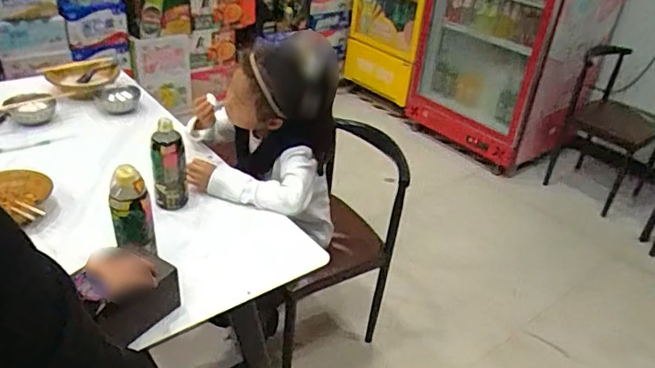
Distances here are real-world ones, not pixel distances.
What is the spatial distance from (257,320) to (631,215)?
1.91 metres

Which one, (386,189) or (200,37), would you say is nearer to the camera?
(386,189)

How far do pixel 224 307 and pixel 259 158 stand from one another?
1.647ft

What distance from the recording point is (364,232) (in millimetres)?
1452

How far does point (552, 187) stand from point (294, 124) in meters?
1.54

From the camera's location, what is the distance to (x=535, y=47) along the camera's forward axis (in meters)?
2.32

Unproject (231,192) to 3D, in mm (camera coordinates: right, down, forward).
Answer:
(-202, 18, 1090)

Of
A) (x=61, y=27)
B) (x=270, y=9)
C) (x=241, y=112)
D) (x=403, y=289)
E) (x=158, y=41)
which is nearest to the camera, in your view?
(x=241, y=112)

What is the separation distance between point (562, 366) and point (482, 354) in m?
0.27

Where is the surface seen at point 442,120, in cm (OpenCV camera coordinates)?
(55.1, -30.6, 249.0)

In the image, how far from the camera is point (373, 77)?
288.8 cm

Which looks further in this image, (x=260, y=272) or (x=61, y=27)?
(x=61, y=27)

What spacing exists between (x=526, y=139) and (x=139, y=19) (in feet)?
6.18

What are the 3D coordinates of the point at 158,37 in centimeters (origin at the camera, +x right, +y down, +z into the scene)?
(-79.9, -69.4, 245.8)

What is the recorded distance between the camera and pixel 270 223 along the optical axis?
3.469 ft

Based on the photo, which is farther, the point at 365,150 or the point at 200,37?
the point at 200,37

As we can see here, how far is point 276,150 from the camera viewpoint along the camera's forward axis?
48.79 inches

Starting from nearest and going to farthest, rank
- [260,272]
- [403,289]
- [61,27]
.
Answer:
1. [260,272]
2. [403,289]
3. [61,27]

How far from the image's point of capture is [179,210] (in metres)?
1.05

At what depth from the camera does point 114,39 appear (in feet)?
8.12

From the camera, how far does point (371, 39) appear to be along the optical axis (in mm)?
2843

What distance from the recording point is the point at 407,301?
68.24 inches

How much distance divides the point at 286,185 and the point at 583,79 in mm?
1693
